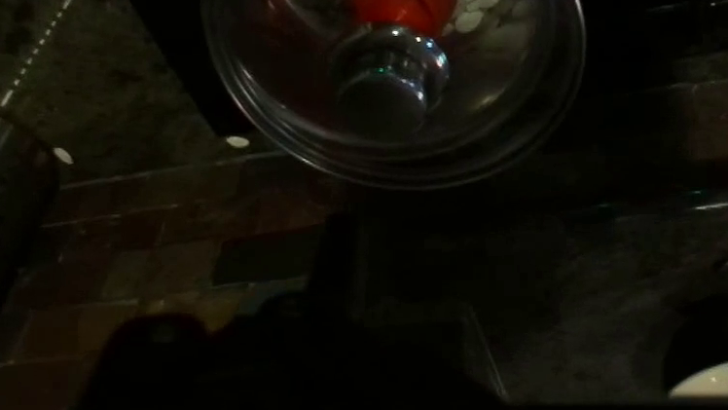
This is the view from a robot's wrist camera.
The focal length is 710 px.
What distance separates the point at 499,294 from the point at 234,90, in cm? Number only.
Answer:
24.5
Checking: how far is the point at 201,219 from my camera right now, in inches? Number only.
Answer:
25.4
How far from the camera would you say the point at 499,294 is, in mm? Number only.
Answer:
515
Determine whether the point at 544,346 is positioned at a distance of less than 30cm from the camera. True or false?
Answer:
false
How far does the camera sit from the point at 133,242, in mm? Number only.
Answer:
651
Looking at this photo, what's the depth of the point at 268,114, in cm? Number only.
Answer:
40.8
